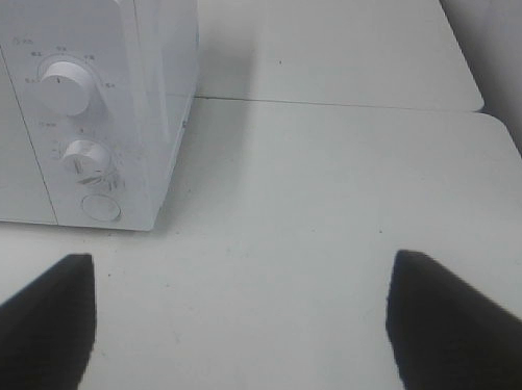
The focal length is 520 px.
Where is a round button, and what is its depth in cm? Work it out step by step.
Location: (99, 206)
Opposite edges: (82, 208), (120, 208)
Size in the image = 120 − 82 = 38 px
Actual size ≈ 3.5 cm
Depth = focal length × actual size ÷ size in the image = 520 × 3.5 ÷ 38 = 47.9 cm
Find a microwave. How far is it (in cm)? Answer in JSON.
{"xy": [52, 33], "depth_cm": 36.3}
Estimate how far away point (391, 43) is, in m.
0.802
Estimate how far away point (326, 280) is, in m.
0.478
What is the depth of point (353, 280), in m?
0.478
